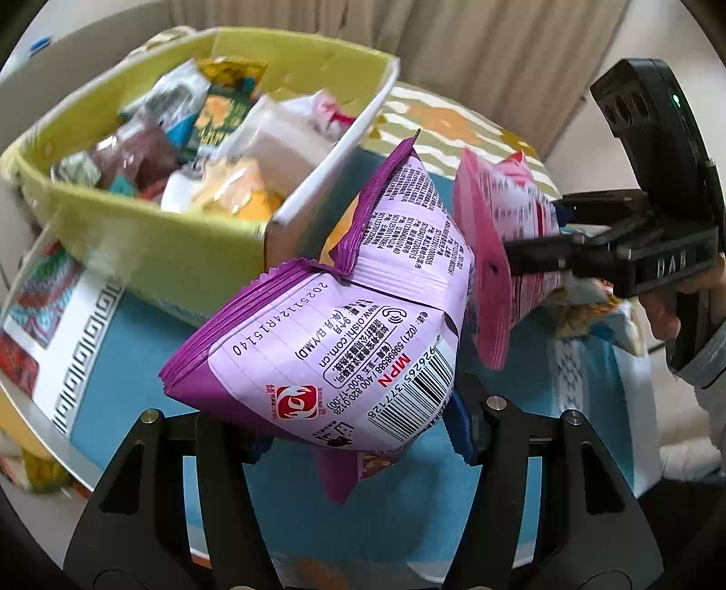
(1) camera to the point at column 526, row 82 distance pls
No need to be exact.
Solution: 94 cm
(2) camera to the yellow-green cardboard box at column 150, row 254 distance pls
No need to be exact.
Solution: 11 cm
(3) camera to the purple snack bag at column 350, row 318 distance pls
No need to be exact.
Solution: 7 cm
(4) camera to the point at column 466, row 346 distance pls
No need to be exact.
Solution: 20 cm
